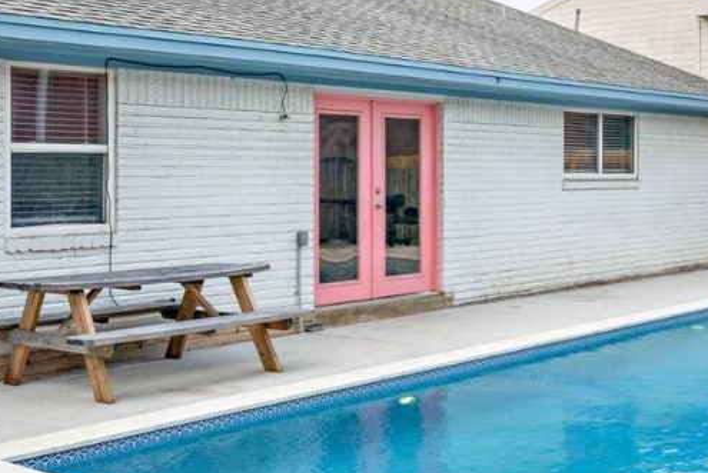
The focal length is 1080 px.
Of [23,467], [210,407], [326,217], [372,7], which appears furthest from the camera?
[372,7]

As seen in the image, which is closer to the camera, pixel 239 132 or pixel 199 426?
pixel 199 426

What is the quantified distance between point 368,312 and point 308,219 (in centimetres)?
116

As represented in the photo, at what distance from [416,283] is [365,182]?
1.32 m

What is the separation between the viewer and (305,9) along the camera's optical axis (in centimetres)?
1109

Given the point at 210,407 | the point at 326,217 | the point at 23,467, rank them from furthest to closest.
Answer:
the point at 326,217 → the point at 210,407 → the point at 23,467

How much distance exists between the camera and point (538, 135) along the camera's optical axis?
12.5 meters

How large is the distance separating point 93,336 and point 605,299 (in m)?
6.53

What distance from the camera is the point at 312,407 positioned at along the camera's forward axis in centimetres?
736

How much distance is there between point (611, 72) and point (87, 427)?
910cm

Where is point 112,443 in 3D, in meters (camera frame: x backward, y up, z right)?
(-6.35, -1.13, -1.29)

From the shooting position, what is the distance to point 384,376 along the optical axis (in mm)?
7901

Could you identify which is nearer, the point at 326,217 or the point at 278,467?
the point at 278,467

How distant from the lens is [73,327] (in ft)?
24.0

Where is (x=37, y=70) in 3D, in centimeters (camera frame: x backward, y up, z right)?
(-827, 122, -225)

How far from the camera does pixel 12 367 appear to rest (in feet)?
25.9

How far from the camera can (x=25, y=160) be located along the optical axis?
27.2 feet

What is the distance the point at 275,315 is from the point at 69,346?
1550 millimetres

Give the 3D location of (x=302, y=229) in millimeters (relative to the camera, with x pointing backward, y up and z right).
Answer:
(-10165, 74, -449)

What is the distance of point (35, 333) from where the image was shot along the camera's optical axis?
758 centimetres

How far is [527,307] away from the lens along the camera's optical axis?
11324mm

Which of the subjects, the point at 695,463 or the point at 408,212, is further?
the point at 408,212

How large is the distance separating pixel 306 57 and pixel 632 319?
404 cm
